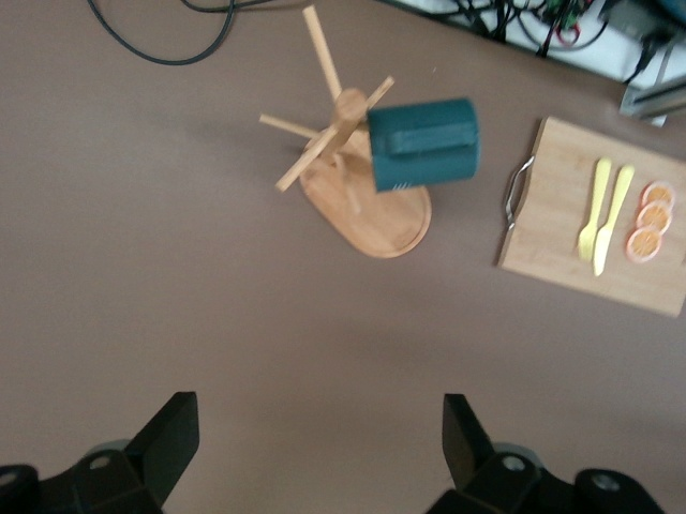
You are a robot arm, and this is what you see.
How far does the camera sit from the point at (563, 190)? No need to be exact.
approximately 64 centimeters
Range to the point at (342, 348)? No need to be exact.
approximately 64 centimeters
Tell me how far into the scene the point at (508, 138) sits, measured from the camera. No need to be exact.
approximately 64 centimeters
